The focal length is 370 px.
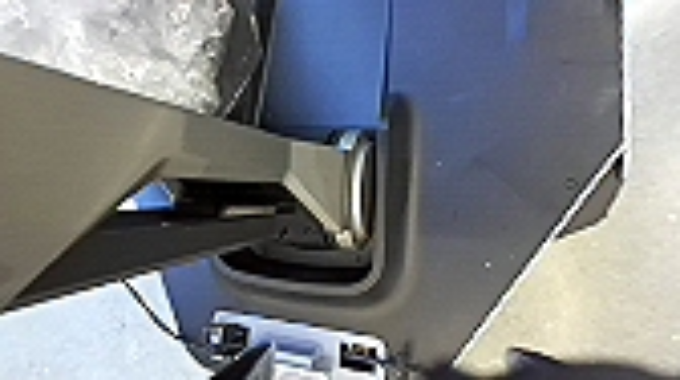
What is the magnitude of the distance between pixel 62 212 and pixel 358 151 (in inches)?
9.81

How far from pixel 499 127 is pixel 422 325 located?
0.210 m

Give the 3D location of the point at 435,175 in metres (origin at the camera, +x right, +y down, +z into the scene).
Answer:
(0.095, -0.016, 0.364)

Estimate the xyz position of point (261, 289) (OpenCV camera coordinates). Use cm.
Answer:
(-9.6, 12.1, 44.9)

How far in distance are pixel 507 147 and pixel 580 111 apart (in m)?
0.072

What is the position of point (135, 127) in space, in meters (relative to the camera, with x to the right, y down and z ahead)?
(-0.077, -0.024, 0.138)

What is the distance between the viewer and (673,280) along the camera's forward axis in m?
0.558

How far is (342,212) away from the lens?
31.5 cm

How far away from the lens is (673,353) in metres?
0.548

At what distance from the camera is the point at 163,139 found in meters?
0.148

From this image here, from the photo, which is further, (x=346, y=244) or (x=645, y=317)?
(x=645, y=317)

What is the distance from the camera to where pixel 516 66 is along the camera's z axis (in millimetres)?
356

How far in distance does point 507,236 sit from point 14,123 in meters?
0.358

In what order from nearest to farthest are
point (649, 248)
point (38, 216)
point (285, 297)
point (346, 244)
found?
point (38, 216)
point (346, 244)
point (285, 297)
point (649, 248)

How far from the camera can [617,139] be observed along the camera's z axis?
0.330 metres

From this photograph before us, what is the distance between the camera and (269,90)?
45.9 centimetres

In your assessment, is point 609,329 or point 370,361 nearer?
point 370,361

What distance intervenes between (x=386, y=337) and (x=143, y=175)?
308 mm

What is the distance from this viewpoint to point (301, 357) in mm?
397

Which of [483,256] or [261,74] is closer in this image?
[483,256]

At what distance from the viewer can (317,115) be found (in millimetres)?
402

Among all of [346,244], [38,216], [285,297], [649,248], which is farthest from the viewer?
[649,248]
